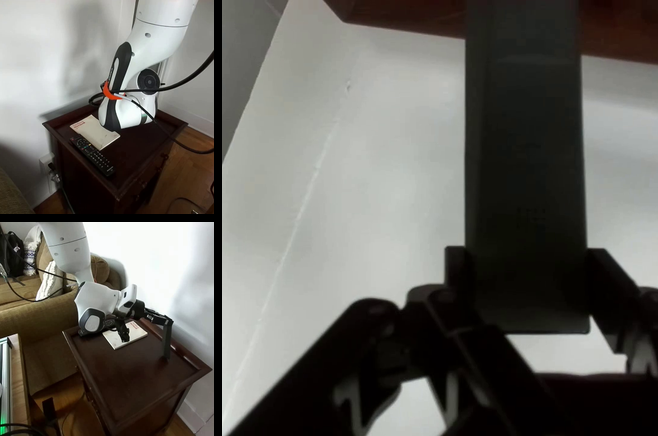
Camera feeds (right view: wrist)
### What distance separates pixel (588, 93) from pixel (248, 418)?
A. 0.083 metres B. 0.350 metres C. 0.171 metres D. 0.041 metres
B. 0.350 metres

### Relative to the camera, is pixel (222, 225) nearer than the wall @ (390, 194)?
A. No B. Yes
A. No

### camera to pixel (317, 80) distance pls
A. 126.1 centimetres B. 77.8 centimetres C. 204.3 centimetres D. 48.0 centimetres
D. 48.0 centimetres

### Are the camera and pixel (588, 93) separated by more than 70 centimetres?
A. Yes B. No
B. No

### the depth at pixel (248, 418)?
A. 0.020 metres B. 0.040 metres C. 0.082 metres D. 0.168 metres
C. 0.082 metres

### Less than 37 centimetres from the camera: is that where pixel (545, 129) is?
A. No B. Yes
B. Yes

